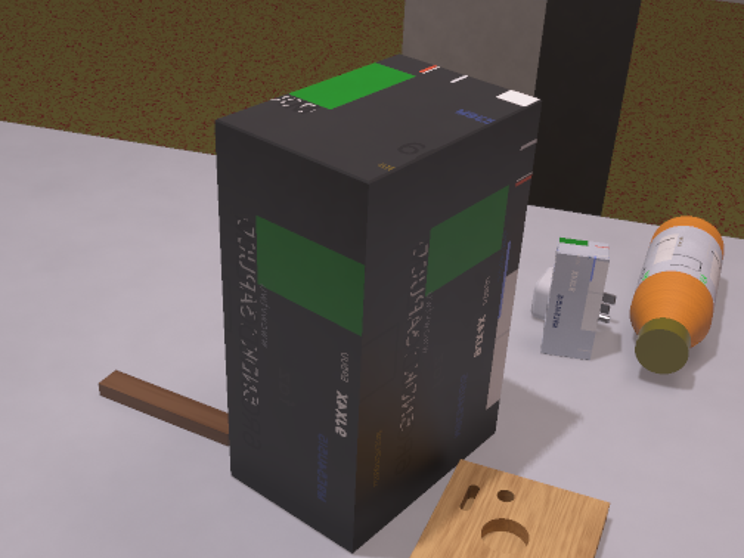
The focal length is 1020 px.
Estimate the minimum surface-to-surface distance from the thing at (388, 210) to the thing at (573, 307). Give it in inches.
3.2
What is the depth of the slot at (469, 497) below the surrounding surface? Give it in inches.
0.3
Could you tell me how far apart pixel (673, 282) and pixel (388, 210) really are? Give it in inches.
10.7
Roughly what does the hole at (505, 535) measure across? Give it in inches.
0.9
